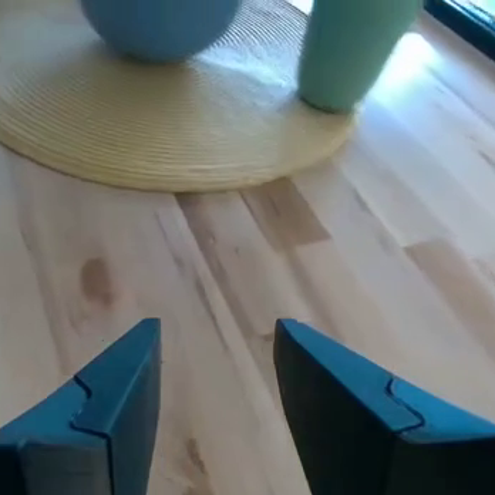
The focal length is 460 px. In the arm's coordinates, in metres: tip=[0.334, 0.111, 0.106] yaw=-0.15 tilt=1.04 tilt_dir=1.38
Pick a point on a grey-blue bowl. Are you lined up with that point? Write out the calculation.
Grey-blue bowl: at (158, 30)
Where the gripper would land if lowered straight down: (187, 468)
Gap right in the image ≈ -0.023 m
Gap up in the image ≈ 0.287 m
Image right, in the arm's axes = (cos(yaw), sin(yaw)) = (cos(-0.15), sin(-0.15)) = (0.989, -0.149)
Image up, in the arm's axes = (-sin(yaw), cos(yaw)) = (0.149, 0.989)
Move = gap right × image right + gap up × image up = -0.023 × (0.989, -0.149) + 0.287 × (0.149, 0.989) = (0.020, 0.287) m
New position = tip + move = (0.334, 0.111) + (0.020, 0.287) = (0.354, 0.398) m
Distance to move = √(0.020² + 0.287²) = 0.288 m
Lined up (within 0.02 m)? 0.288 ≥ 0.02, so no
